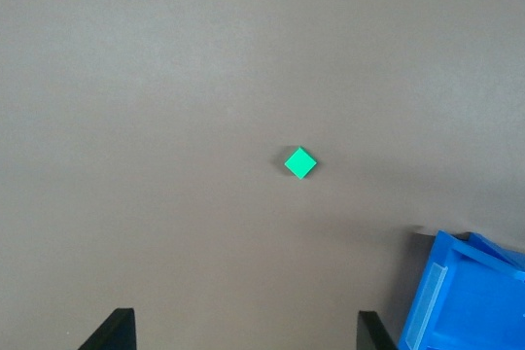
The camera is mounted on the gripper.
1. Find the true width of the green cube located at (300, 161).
1.4 inches
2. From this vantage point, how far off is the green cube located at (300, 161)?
22.4 inches
